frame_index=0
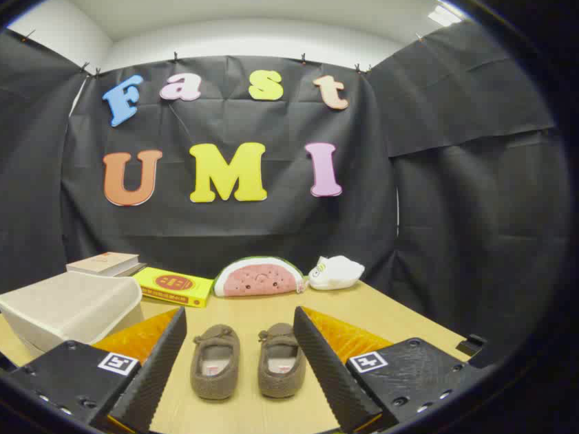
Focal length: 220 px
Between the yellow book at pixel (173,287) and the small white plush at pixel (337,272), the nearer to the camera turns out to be the yellow book.
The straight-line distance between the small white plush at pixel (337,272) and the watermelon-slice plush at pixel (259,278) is 26.3 cm.
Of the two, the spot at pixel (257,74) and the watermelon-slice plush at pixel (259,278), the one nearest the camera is the watermelon-slice plush at pixel (259,278).
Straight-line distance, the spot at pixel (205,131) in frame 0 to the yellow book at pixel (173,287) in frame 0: 84.6 cm.
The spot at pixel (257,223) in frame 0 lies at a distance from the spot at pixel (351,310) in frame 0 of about 62.5 cm.
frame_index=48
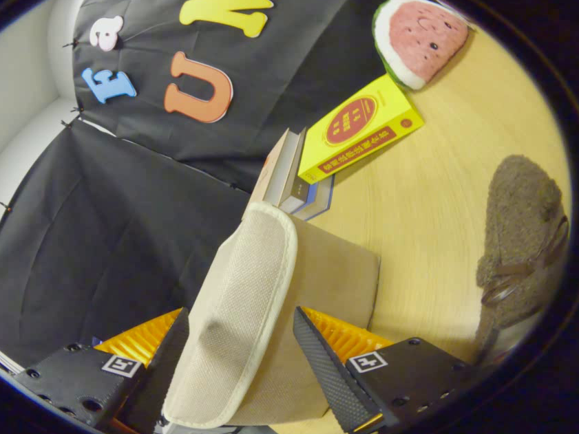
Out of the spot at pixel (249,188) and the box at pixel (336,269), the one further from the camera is the spot at pixel (249,188).
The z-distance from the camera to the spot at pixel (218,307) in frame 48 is 12.5 cm.
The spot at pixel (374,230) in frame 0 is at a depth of 114.2 cm.
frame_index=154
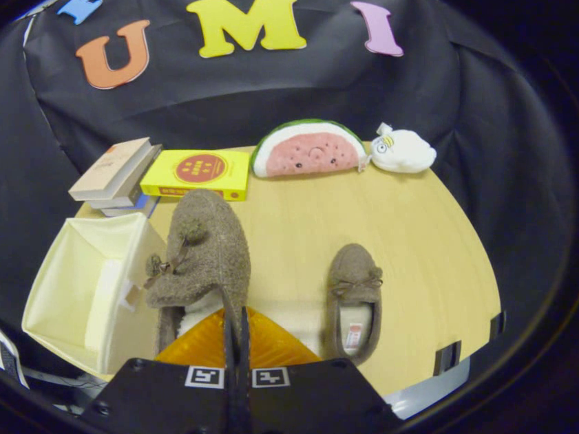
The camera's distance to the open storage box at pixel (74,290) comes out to 22.5 cm.
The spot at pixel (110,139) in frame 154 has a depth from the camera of 63.0 cm.
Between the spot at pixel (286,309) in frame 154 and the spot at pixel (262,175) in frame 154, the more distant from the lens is the spot at pixel (262,175) in frame 154.
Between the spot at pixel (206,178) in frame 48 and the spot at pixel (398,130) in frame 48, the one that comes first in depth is the spot at pixel (398,130) in frame 48.
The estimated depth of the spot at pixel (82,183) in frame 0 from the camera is 75.6 cm.
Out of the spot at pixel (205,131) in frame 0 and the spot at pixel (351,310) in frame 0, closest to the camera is the spot at pixel (351,310) in frame 0.
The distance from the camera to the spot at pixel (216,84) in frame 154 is 60.3 cm.
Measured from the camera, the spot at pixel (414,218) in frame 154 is 47.8 cm away.
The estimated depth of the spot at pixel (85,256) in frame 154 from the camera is 27.2 cm.
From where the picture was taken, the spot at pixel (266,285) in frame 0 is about 68.9 cm away.
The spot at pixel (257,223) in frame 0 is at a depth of 102.6 cm.
